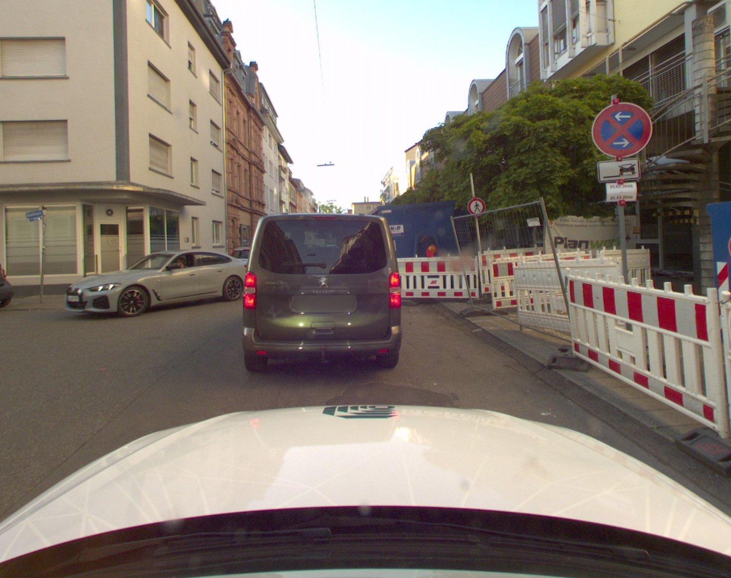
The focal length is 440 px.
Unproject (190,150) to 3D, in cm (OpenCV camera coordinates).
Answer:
(-830, -647, 1997)

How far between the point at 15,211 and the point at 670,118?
19.0 metres

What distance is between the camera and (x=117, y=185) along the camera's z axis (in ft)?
43.9

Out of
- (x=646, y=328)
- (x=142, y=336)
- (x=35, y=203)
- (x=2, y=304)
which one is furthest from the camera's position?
(x=35, y=203)

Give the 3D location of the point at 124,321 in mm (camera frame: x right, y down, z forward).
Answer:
(-4927, 636, 8972)

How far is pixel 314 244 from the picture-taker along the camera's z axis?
194 inches

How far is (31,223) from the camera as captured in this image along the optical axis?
13.9 metres

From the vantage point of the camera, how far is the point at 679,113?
9915mm

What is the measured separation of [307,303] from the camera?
4.90 meters

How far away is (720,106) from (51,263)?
18396 millimetres

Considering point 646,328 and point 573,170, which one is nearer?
point 646,328

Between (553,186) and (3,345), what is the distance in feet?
34.8

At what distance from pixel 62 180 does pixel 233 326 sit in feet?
33.6

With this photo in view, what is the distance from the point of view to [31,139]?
13734 millimetres

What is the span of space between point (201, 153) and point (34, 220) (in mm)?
10988

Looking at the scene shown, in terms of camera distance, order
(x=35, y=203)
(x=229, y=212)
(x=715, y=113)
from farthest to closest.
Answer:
(x=229, y=212), (x=35, y=203), (x=715, y=113)

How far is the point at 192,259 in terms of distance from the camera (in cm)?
1124

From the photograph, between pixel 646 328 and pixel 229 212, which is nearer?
pixel 646 328

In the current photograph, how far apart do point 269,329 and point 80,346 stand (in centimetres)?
402

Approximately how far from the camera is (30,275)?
13999 millimetres

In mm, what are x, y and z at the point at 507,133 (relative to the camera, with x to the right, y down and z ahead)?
(3176, -3464, 9681)

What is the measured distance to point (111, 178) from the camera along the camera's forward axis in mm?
13851
